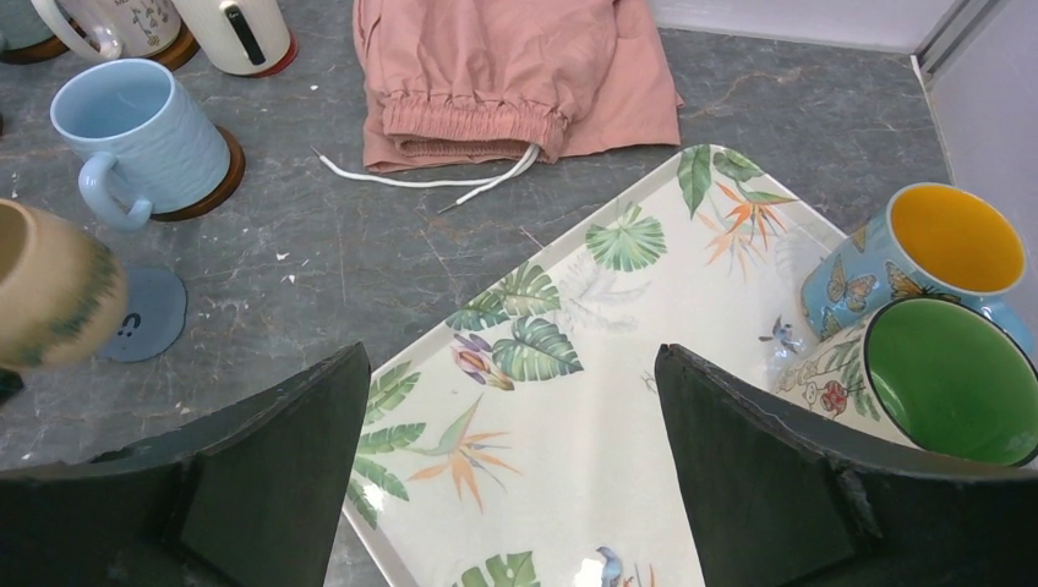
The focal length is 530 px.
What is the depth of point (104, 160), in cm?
39.1
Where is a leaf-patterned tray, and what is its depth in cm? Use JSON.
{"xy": [513, 486], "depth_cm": 36.9}
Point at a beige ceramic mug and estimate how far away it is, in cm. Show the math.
Location: (63, 278)
Edges: (63, 220), (63, 363)
Apparent size = 363 - 220 = 143 px
Physical size ≈ 8.8 cm
Depth = focal length * physical size / apparent size = 530 * 8.8 / 143 = 32.6 cm
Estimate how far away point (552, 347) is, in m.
0.414
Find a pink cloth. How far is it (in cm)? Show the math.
Location: (498, 73)
Edges: (365, 86), (668, 69)
Apparent size = sqrt((668 - 365)^2 + (86 - 69)^2) = 303 px
Physical size ≈ 28.8 cm
Depth = focal length * physical size / apparent size = 530 * 28.8 / 303 = 50.4 cm
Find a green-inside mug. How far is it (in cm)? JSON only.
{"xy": [921, 376], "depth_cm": 36.1}
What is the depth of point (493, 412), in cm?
39.2
